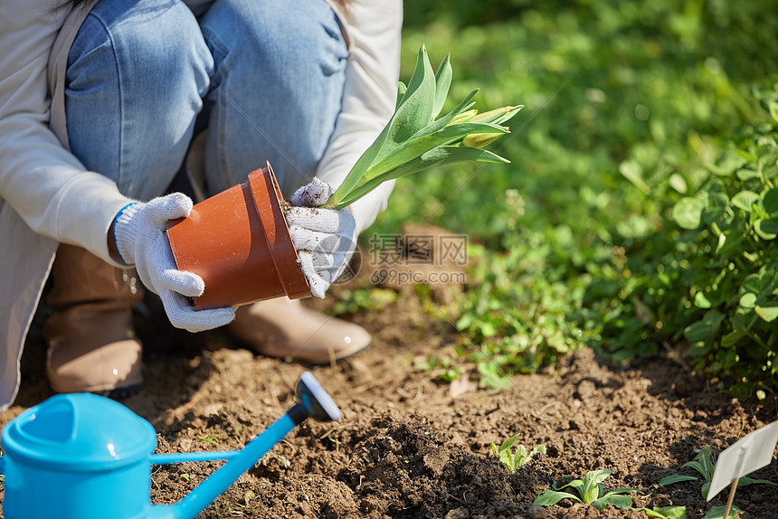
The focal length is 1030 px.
Am I right that the watering can nozzle is wider than 9 cm? Return a boolean.
False
Next, the distance between the plant in pot located at (257, 212) and the green plant leaf located at (423, 164). Report lengths in centimetres.
Around 19.1 cm, point to point.
How wide must the gripper open to fit around the terracotta plant pot located at (240, 246)? Report lengths in centimetres.
I'd estimate 11.9 cm.
